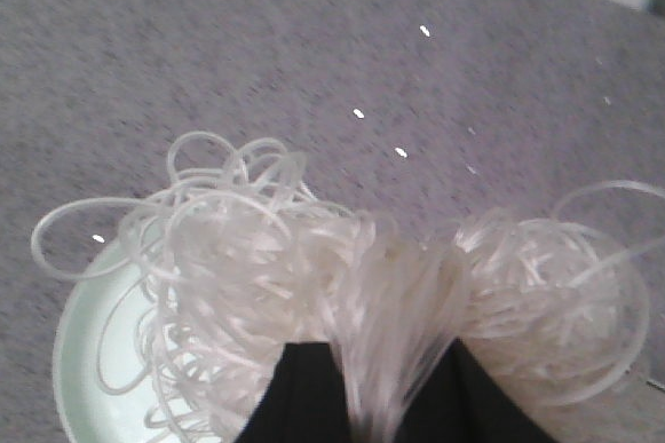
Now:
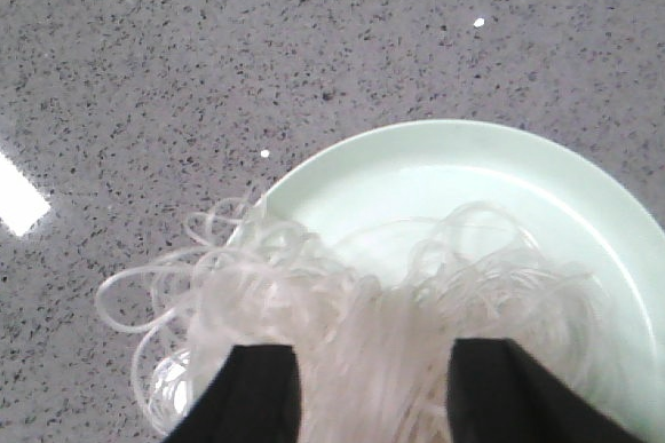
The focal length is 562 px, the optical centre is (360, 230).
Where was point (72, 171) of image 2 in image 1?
out of view
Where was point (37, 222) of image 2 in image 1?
out of view
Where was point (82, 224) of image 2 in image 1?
out of view
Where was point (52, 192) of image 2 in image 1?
out of view
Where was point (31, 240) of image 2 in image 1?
out of view
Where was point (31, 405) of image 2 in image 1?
out of view
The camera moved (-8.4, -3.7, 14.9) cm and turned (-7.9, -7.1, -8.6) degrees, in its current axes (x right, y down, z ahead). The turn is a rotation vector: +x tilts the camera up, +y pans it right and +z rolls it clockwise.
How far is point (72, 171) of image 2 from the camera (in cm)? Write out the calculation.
Match in image 1: out of view, so can't triangulate
Depth by eye ≈ 26.5 cm
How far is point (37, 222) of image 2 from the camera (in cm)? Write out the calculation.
Match in image 1: out of view, so can't triangulate
Depth by eye ≈ 25.7 cm
